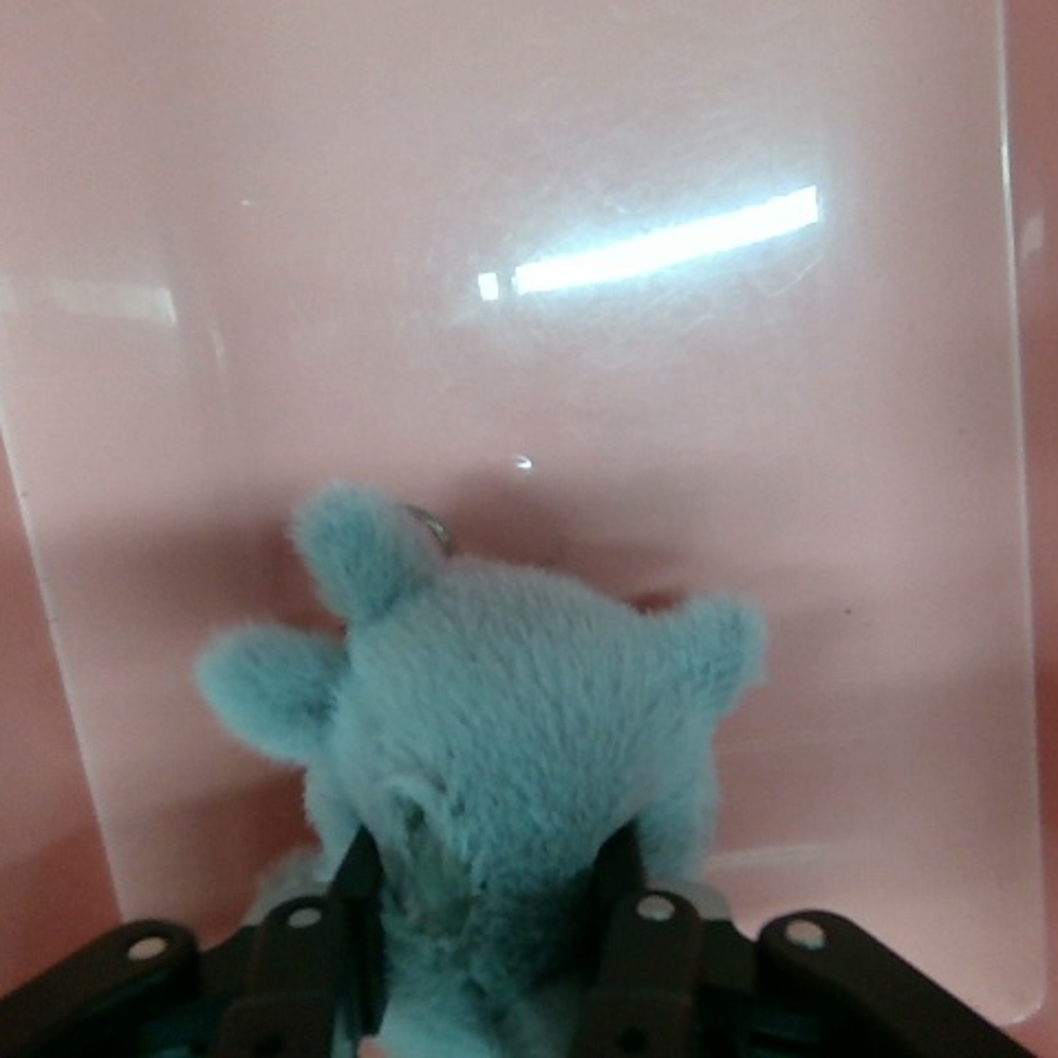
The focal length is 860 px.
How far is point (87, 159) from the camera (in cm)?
17.2
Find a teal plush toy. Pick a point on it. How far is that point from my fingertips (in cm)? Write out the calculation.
Where the fingertips would meet: at (499, 843), depth: about 16.4 cm
Teal plush toy: at (499, 715), depth: about 12.7 cm
Forward = object depth - fingertip depth = 12.7 - 16.4 = -3.7 cm
Right of the fingertips: about 0.2 cm
Down from the fingertips: about -3.3 cm
Straight-line distance = sqrt(forward^2 + right^2 + down^2) = sqrt((-3.7)^2 + 0.2^2 + (-3.3)^2) = 5.0 cm
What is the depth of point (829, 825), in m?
0.196
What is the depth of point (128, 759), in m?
0.195
